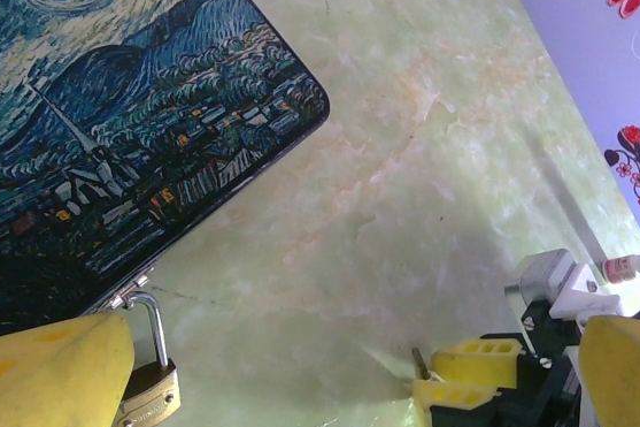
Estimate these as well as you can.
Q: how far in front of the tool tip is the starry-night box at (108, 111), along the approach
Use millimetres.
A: 77mm more.
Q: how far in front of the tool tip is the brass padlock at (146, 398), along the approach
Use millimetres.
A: 45mm more.
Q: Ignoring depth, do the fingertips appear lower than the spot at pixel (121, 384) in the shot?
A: No.
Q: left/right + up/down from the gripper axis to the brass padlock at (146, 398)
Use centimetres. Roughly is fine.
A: The gripper should go 9cm to the left and 10cm down.
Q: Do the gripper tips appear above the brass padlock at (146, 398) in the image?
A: Yes.
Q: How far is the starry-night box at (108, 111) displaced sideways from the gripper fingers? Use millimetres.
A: Best guess: 87mm to the left.
